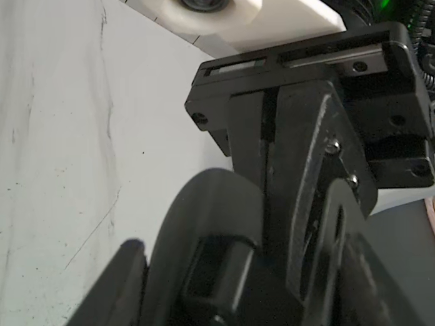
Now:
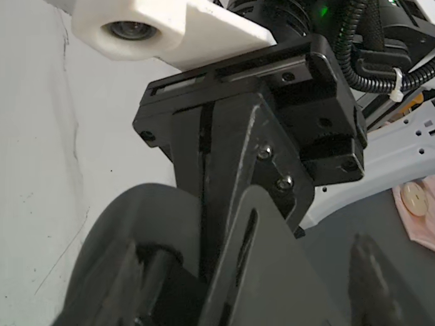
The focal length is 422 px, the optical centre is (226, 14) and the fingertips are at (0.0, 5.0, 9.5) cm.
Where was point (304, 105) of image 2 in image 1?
[376, 99]
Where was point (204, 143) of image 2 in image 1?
[266, 131]
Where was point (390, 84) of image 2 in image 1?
out of view
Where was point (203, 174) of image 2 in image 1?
[265, 164]
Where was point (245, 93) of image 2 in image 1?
[314, 81]
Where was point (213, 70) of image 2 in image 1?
[275, 54]
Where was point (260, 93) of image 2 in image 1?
[330, 82]
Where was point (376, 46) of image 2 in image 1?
out of view
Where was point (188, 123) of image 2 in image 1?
[248, 109]
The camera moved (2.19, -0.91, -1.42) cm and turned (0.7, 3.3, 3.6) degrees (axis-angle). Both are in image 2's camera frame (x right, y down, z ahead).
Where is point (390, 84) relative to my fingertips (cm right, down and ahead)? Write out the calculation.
Match in image 1: out of view, so can't triangulate
Depth by eye: about 26.2 cm
Right of the camera: about 10.2 cm
Down from the camera: about 4.1 cm
Offset = (right, down, depth) - fingertips = (10.2, 4.1, 26.2) - (0.0, 5.0, 9.5) = (10.2, -0.9, 16.7) cm
Would the fingertips close on that exact spot? no
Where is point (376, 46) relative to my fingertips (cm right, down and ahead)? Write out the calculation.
Match in image 1: out of view, so can't triangulate
Depth by eye: about 26.7 cm
Right of the camera = (x - centre x) * depth / focal length = (376 - 226) * 26.7 / 422 = 9.5 cm
Down from the camera = (y - centre y) * depth / focal length = (46 - 14) * 26.7 / 422 = 2.0 cm
Offset = (right, down, depth) - fingertips = (9.5, 2.0, 26.7) - (0.0, 5.0, 9.5) = (9.5, -3.0, 17.2) cm
Would the fingertips close on that exact spot? no
